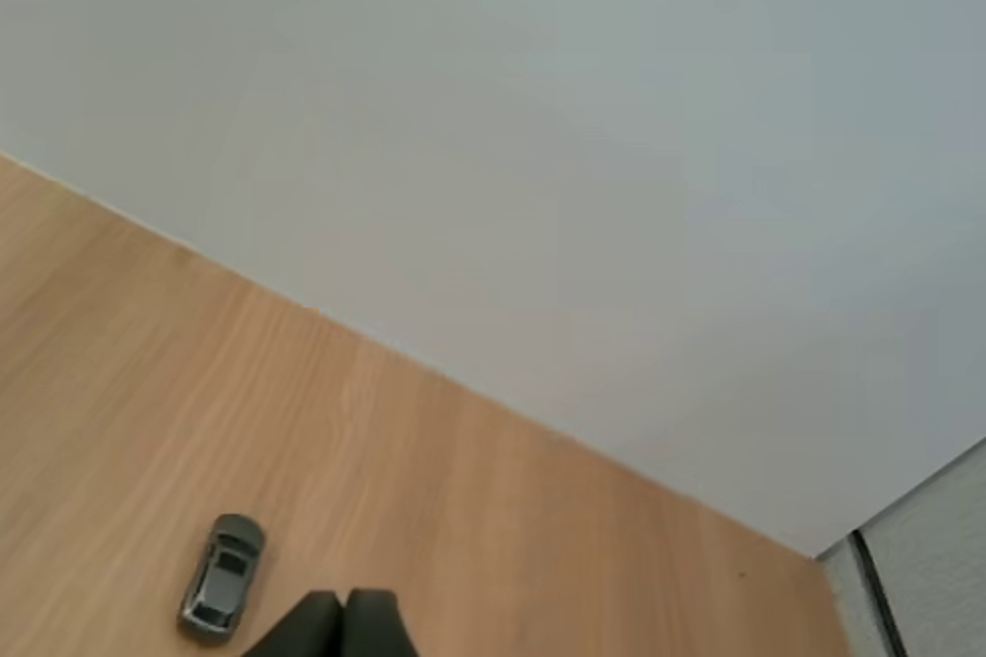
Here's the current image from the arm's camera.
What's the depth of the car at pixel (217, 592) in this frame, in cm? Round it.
Approx. 34 cm
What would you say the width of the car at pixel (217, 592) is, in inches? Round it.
Approx. 1 in
